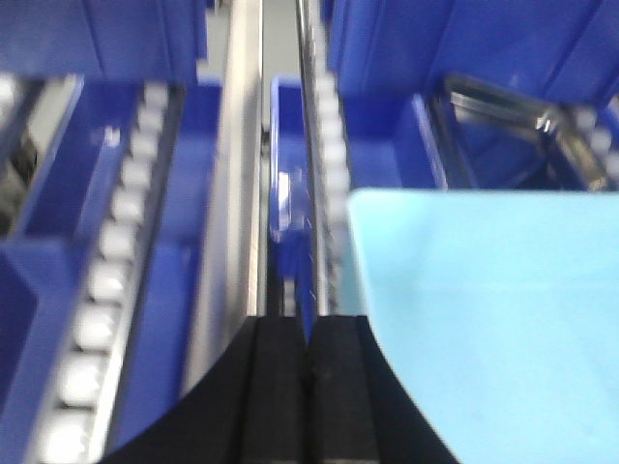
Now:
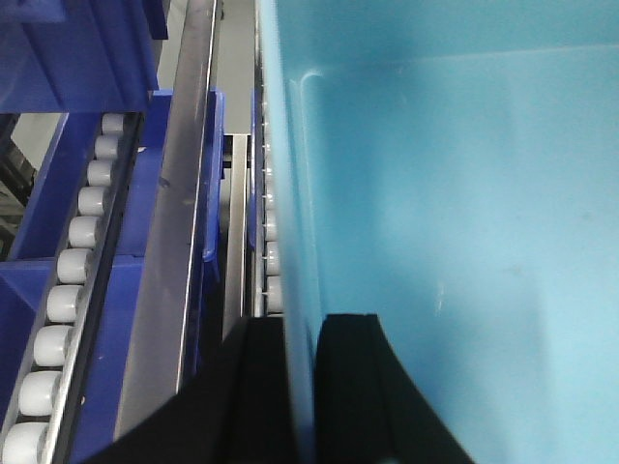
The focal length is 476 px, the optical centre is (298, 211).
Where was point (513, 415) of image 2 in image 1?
out of view
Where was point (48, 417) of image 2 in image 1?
[89, 403]
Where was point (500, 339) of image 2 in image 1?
out of view
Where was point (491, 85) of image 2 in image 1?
out of view
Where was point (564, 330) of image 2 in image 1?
out of view
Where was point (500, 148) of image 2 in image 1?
out of view
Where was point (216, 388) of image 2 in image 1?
on the gripper
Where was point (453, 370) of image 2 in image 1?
out of view
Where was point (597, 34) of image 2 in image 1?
out of view
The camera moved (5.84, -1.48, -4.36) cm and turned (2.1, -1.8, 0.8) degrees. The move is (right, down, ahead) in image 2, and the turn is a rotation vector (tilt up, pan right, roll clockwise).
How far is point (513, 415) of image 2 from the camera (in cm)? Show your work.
Same point in image 1: out of view, so can't triangulate
Depth ≈ 18.2 cm
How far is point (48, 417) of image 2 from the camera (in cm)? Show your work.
Same point in image 1: (89, 403)
Lens distortion: small
With the camera's turn undone = (89, 403) rotated by (-2.1, 1.8, -0.8) degrees = (106, 424)
Shift in x = 106 - 48 = 58 px
Pixels from centre = 106 - 298 = -192 px
Depth = (focal length × move right - pixels from centre × move ahead) / shift = (476 × 5.84 - (-192) × (-4.36)) / 58 = (2779.84 - 837.12) / 58 = 1942.72 / 58 = 33.5 cm
